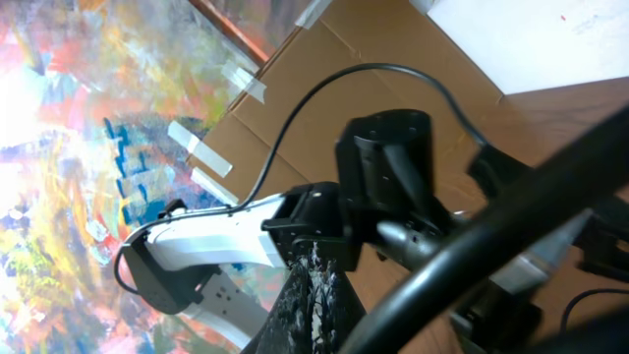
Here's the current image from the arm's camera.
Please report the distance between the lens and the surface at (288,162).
The range from the camera to the surface at (288,162) is 99.6 centimeters.
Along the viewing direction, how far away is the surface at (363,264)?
The camera sees the surface at (363,264) at a depth of 93.3 centimeters.
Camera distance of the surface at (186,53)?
The surface at (186,53) appears at a camera distance of 94.8 centimeters.
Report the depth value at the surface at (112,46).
Looking through the camera, the surface at (112,46) is about 94.1 centimeters away.
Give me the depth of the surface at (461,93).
The distance from the camera to the surface at (461,93) comes out to 96.9 centimeters.
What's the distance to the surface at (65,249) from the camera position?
The distance from the camera to the surface at (65,249) comes out to 102.9 centimeters.
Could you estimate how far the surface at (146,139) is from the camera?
The depth of the surface at (146,139) is 98.3 centimeters.
